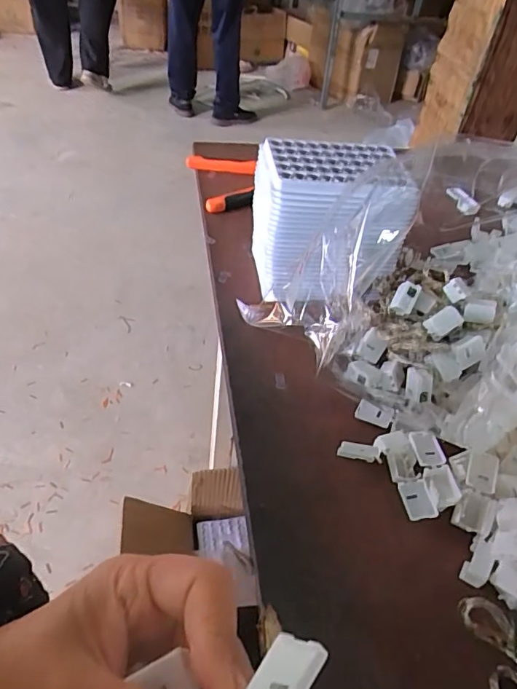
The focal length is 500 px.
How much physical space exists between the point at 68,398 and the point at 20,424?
122 mm

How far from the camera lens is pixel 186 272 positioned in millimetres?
1721

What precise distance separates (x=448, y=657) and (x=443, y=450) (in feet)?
0.427

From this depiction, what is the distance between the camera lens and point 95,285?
1.604 metres

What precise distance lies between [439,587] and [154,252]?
1.645 metres

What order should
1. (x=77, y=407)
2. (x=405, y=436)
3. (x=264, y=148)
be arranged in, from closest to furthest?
(x=405, y=436)
(x=264, y=148)
(x=77, y=407)

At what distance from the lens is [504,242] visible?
57.3 cm

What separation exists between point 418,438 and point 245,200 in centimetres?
36.8

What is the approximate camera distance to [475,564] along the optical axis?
0.314 meters

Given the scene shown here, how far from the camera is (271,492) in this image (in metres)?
0.347

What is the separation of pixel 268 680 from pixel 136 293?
1505 millimetres

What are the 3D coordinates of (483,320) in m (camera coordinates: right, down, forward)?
(0.195, -0.021, 0.436)

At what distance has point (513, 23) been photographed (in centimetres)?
118.0

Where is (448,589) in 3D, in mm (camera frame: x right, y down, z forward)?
(118, 152, 313)

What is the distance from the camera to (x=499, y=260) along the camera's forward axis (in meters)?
0.553

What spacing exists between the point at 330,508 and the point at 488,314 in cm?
22.3

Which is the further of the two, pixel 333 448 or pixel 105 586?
pixel 333 448

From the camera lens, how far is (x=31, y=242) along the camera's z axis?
1719 millimetres

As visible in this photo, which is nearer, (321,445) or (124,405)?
(321,445)

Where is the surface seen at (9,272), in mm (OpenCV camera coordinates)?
(-789, -227, 1597)

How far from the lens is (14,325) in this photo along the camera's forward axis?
144.5 centimetres

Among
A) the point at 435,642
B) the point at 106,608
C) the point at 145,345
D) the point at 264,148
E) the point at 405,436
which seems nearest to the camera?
the point at 106,608

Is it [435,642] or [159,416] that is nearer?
[435,642]
